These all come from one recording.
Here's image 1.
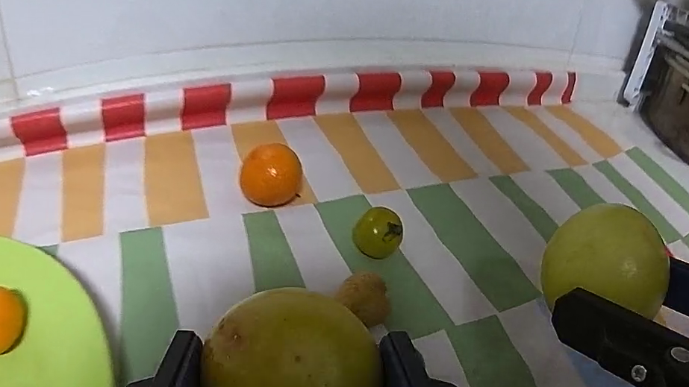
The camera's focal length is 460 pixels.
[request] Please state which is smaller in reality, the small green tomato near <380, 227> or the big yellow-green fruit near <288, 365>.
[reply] The small green tomato.
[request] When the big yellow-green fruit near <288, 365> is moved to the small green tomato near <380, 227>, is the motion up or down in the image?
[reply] Up.
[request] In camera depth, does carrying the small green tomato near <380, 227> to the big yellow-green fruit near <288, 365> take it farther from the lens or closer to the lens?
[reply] Closer.
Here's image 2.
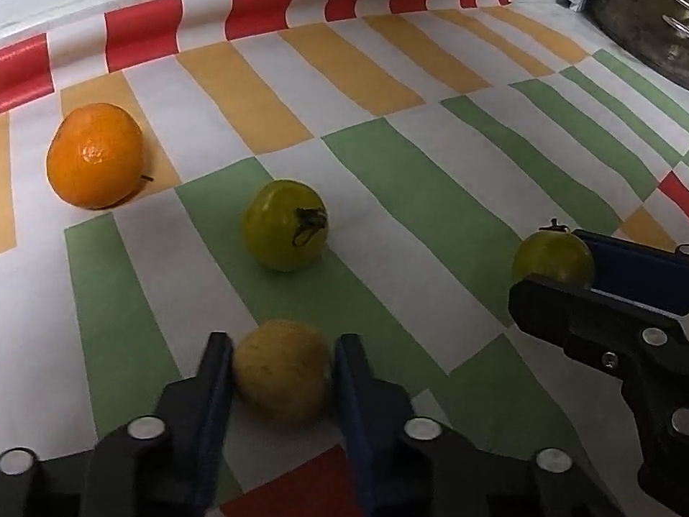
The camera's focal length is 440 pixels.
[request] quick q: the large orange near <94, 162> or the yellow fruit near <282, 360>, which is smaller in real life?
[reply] The yellow fruit.
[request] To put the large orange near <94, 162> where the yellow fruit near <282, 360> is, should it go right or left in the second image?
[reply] Right.
